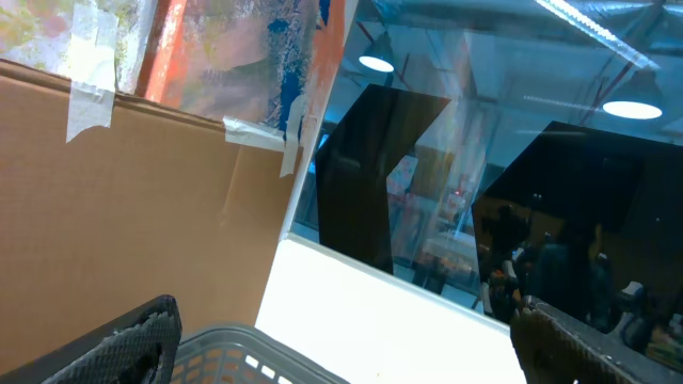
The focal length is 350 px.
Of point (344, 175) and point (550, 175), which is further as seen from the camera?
point (344, 175)

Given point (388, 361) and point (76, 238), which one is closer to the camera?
point (76, 238)

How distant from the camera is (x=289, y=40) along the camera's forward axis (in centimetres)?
68.1

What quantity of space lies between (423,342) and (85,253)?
0.641 meters

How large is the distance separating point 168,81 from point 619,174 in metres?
0.783

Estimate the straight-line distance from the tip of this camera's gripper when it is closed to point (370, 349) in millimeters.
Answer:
766

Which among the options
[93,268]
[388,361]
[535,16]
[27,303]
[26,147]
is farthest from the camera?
[388,361]

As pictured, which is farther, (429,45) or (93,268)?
(429,45)

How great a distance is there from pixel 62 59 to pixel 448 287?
0.743 m

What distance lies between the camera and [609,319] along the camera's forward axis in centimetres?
63.9

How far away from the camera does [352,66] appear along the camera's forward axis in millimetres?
826

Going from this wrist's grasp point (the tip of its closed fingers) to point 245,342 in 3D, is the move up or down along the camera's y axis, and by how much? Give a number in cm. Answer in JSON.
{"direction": "down", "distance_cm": 20.8}

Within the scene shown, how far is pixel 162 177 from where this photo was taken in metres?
0.529

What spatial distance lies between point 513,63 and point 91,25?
2.296 ft

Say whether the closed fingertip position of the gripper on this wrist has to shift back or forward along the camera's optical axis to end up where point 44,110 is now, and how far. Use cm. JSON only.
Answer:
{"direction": "forward", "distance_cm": 28.5}

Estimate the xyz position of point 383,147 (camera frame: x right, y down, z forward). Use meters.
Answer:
(0.091, -0.104, 0.800)

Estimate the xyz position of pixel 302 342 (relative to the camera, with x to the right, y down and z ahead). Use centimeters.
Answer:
(-10.2, 36.7, 84.5)

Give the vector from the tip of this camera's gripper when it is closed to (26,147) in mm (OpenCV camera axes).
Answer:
(-347, -83, 279)

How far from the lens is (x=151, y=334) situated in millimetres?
83

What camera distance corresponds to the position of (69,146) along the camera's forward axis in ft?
1.346

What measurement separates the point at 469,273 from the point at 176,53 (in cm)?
67.0

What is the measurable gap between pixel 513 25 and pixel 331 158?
0.477m

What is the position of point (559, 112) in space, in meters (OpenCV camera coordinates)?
(0.415, -0.155, 0.662)

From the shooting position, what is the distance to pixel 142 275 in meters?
0.548

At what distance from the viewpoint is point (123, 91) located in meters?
0.450

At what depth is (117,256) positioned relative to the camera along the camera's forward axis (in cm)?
50.3

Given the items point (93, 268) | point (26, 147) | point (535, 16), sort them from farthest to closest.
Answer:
point (535, 16) → point (93, 268) → point (26, 147)
